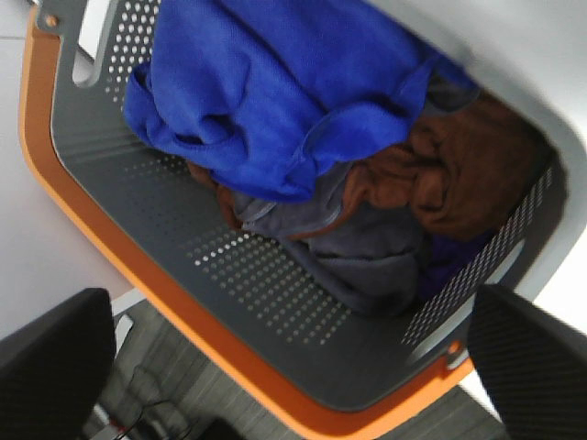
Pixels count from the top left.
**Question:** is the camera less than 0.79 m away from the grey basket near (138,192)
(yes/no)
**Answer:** Yes

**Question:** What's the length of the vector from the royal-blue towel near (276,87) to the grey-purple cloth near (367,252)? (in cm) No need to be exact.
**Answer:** Around 17 cm

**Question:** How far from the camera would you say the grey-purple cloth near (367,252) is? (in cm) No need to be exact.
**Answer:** Around 41 cm

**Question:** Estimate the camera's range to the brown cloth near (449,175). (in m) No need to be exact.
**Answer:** Around 0.38 m

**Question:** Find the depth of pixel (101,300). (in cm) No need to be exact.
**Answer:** Around 11 cm

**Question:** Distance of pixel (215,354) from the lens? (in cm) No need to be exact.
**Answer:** Around 32 cm

